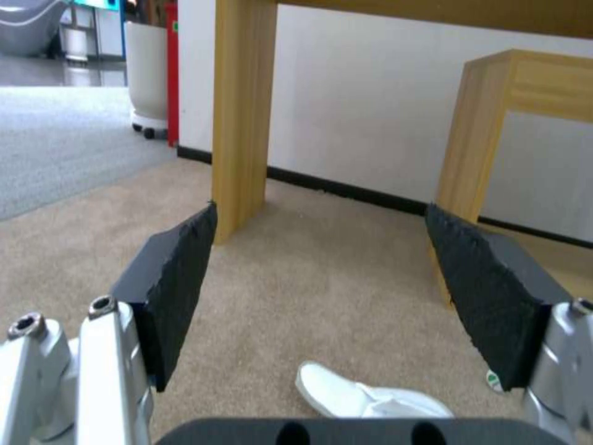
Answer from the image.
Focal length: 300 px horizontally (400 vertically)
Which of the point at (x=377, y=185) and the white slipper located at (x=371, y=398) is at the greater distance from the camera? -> the point at (x=377, y=185)
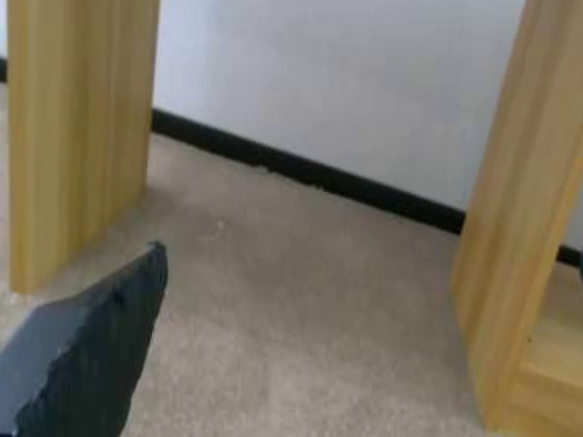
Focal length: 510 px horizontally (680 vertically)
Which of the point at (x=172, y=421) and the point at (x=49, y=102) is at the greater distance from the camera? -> the point at (x=49, y=102)
